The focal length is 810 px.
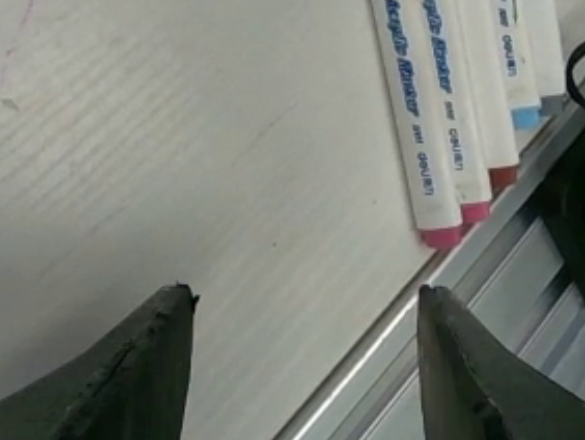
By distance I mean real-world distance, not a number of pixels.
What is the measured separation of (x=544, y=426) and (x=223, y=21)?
13.5 cm

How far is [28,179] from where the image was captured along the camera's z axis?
0.566 ft

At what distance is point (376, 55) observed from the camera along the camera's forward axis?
8.60 inches

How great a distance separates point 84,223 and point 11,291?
0.020 m

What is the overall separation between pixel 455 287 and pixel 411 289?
0.054ft

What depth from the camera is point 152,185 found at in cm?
18.7

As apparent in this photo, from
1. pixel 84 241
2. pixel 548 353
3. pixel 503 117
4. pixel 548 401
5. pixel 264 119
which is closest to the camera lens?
pixel 548 401

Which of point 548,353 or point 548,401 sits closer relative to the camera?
point 548,401

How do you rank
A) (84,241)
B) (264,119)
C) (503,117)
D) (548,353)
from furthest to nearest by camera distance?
(548,353)
(503,117)
(264,119)
(84,241)

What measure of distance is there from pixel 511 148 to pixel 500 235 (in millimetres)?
30

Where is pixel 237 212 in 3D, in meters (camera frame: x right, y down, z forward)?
(-0.013, -0.002, 0.200)

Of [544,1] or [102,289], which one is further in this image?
[544,1]

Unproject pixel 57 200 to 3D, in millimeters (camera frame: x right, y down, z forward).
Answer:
(-50, -4, 176)

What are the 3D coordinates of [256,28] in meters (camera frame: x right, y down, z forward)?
(-0.009, -0.047, 0.197)

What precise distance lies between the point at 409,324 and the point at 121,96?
10.5 centimetres

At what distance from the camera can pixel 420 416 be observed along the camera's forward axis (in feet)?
0.780

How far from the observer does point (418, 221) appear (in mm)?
229

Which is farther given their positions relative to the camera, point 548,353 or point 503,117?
point 548,353

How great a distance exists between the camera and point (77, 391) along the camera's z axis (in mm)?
97

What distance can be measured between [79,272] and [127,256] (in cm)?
1.1

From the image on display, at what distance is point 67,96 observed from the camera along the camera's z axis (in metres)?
0.175

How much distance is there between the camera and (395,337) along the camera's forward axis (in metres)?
0.230

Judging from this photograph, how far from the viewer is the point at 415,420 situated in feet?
0.779
